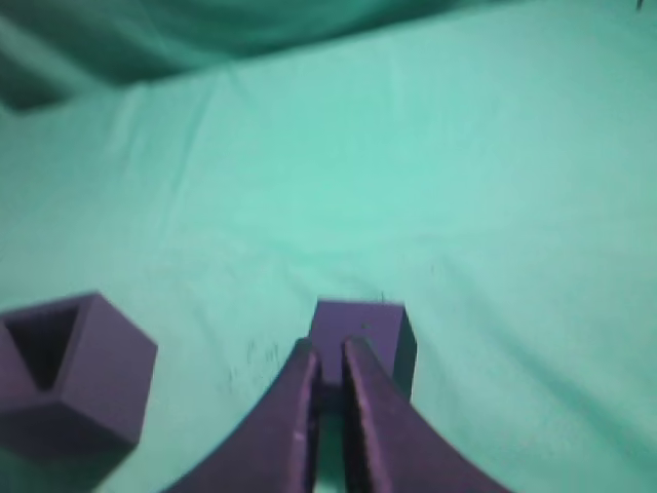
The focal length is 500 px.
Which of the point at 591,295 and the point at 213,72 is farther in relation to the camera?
the point at 213,72

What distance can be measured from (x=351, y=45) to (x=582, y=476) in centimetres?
46.5

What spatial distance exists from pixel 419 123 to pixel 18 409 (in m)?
0.362

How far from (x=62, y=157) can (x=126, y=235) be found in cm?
19.4

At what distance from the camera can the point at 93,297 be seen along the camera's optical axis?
1.061 ft

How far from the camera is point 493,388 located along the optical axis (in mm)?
295

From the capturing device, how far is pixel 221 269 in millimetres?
411

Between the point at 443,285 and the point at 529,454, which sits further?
the point at 443,285

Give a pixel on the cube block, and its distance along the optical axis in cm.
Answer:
(361, 324), 28.5 cm

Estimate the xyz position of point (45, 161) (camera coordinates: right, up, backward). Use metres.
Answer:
(-0.335, 0.078, -0.597)

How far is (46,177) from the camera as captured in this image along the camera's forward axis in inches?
22.65

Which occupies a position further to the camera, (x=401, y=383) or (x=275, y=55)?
(x=275, y=55)

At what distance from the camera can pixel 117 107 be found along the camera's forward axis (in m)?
0.629

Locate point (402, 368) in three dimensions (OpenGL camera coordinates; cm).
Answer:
(4.1, -7.9, -28.4)

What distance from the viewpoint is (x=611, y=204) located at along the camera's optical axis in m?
0.348

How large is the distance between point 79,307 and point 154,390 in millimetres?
83

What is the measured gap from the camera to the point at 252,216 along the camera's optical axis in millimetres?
441

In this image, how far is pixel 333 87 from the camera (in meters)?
0.527
